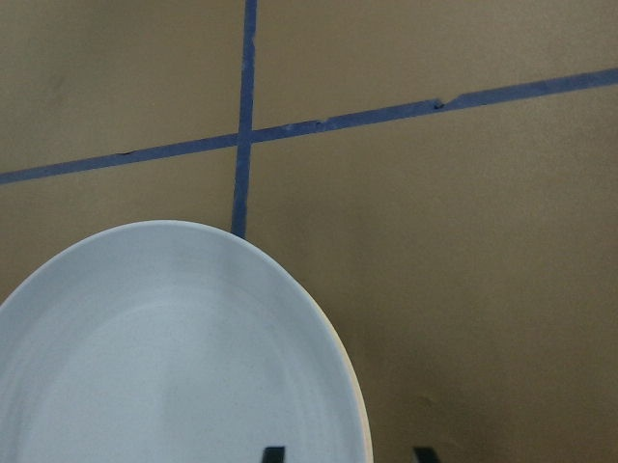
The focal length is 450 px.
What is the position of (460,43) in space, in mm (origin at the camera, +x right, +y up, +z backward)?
(94, 118, -281)

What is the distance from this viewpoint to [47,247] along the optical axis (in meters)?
0.316

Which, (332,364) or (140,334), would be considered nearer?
(332,364)

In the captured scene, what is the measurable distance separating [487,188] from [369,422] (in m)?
0.138

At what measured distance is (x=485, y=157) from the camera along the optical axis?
25.1 centimetres

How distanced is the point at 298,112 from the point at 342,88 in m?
0.032

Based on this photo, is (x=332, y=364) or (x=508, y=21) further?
(x=508, y=21)

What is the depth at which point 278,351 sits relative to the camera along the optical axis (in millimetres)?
226

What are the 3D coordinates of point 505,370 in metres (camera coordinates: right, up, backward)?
(0.093, -0.067, -0.212)

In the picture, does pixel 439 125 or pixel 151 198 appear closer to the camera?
pixel 439 125

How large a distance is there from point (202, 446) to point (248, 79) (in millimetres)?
236

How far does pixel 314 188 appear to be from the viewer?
0.272 meters

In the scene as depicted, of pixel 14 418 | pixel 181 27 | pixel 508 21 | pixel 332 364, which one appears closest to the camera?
pixel 332 364

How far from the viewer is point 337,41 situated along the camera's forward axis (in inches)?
12.15

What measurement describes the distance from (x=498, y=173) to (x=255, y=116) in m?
0.161

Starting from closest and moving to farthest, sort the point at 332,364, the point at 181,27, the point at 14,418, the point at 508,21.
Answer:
1. the point at 332,364
2. the point at 14,418
3. the point at 508,21
4. the point at 181,27

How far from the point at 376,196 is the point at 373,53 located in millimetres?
104

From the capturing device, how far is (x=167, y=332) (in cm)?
24.8

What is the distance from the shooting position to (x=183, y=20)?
14.46 inches

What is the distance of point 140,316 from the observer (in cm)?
25.4

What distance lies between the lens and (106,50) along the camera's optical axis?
1.257ft

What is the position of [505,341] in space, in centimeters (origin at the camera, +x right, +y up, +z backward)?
(9.5, -5.4, -21.6)
